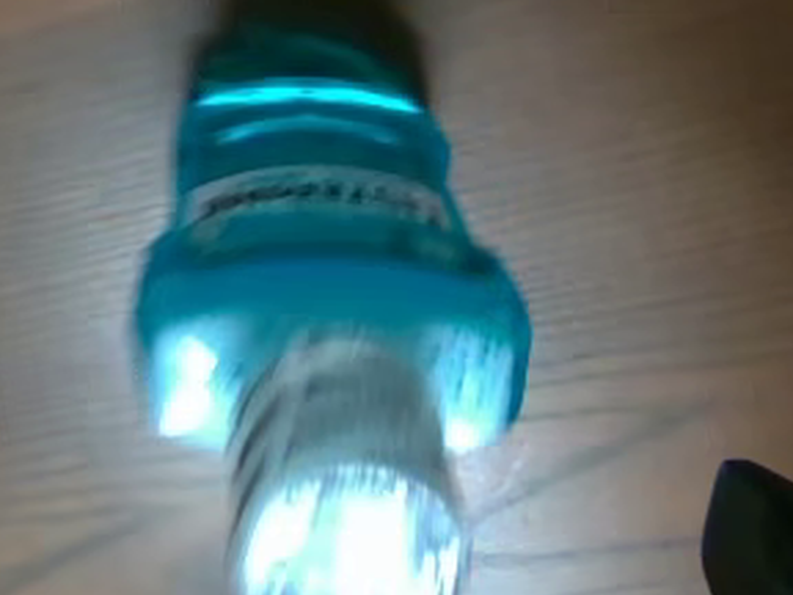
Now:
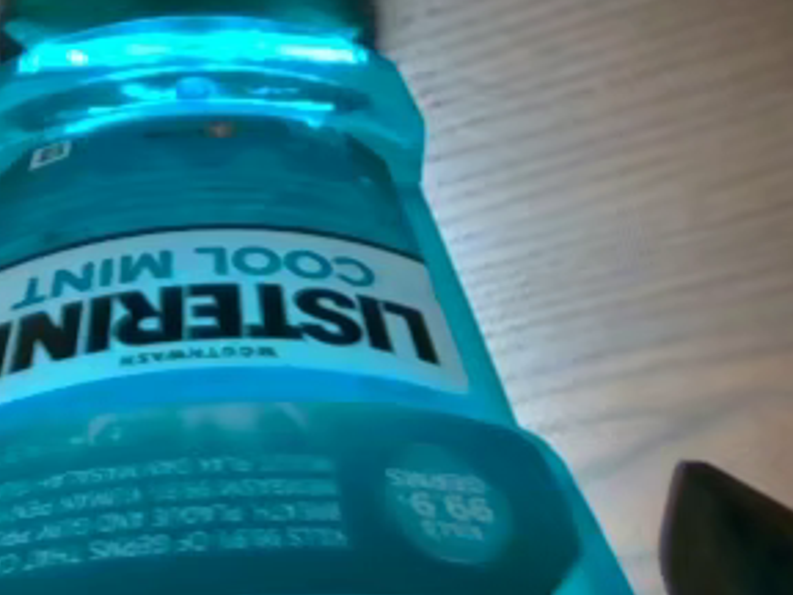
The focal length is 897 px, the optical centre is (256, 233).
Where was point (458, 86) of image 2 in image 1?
[481, 141]
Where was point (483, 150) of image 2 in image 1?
[498, 187]
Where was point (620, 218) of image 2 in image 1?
[599, 245]
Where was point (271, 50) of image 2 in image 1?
[359, 99]
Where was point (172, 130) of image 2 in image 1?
[298, 132]
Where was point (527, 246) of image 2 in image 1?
[531, 260]
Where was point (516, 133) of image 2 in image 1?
[522, 176]
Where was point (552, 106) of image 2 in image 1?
[546, 159]
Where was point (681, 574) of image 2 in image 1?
on the gripper
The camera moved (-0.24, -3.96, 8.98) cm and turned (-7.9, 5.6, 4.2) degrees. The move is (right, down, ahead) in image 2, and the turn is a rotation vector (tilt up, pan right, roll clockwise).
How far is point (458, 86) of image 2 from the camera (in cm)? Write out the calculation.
Same point in image 1: (481, 141)
Lens distortion: small
Without the rotation = (481, 141) rotated by (7.9, -5.6, -4.2) degrees = (382, 3)
Disparity in y = 3 - 86 = -83 px
Pixels from centre = 3 - 233 = -230 px
Depth = (focal length · move down - pixels from centre · move ahead) / disparity = (897 · (-3.96) - (-230) · 8.98) / (-83) = (-3552.12 - (-2065.4)) / (-83) = -1486.72 / (-83) = 17.9 cm
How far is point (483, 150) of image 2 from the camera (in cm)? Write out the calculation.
Same point in image 1: (498, 187)
Lens distortion: small
Without the rotation = (498, 187) rotated by (7.9, -5.6, -4.2) degrees = (401, 49)
Disparity in y = 49 - 150 = -101 px
Pixels from centre = 49 - 233 = -184 px
Depth = (focal length · move down - pixels from centre · move ahead) / disparity = (897 · (-3.96) - (-184) · 8.98) / (-101) = (-3552.12 - (-1652.32)) / (-101) = -1899.8 / (-101) = 18.8 cm
